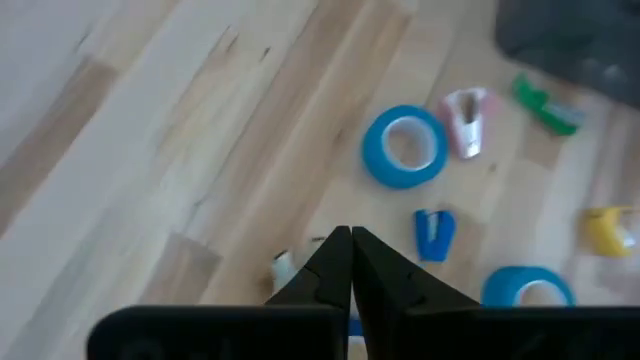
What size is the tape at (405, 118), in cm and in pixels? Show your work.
Physical span ≈ 6.5 cm
Edges: (376, 177), (434, 119)
Span in the image = sqrt((434 - 376)^2 + (177 - 119)^2) = 82 px
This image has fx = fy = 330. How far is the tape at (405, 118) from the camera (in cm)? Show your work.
Distance from the camera = focal length * physical span / span in the image = 330 * 6.5 / 82 = 26.2 cm
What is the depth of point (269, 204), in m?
0.241
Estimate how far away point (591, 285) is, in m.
0.274
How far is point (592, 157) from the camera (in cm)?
30.0
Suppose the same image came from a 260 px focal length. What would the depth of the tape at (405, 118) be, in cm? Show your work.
Distance from the camera = focal length * physical span / span in the image = 260 * 6.5 / 82 = 20.6 cm
